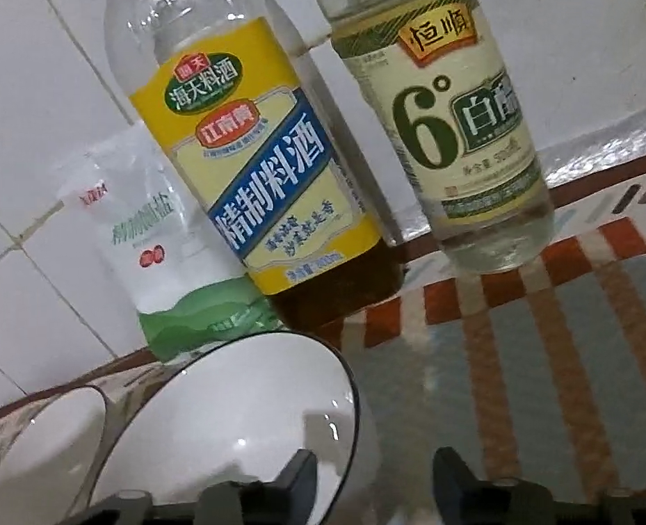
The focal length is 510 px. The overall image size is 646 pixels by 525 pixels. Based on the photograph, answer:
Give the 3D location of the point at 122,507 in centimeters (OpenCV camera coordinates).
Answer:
(-3.8, 4.3, 8.2)

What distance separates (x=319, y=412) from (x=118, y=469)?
0.077 metres

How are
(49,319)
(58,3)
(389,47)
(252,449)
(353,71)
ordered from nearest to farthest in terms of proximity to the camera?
(252,449) < (389,47) < (353,71) < (58,3) < (49,319)

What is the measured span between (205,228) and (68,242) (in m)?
0.141

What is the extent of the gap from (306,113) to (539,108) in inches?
5.38

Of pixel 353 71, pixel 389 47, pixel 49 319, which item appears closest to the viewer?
pixel 389 47

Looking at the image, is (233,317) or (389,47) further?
(233,317)

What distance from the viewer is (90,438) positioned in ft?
0.837

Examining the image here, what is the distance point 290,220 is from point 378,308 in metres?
0.069

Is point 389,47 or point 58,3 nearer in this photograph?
point 389,47

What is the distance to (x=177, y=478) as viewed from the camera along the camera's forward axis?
176 millimetres

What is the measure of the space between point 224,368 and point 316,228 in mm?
96

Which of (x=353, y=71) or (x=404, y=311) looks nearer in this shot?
(x=353, y=71)

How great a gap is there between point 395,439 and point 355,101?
179mm

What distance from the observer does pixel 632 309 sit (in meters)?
0.190

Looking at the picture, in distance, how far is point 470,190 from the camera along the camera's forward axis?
227mm

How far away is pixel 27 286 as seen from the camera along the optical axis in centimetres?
38.5

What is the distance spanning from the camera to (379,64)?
207mm

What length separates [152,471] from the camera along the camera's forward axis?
174 millimetres

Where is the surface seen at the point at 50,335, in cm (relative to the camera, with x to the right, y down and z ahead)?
(-24.5, 5.6, 41.5)

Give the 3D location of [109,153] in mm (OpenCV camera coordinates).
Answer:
(-136, -73, 308)

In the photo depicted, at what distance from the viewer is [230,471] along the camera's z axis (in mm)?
179

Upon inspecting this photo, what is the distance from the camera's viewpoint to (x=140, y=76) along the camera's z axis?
0.225m
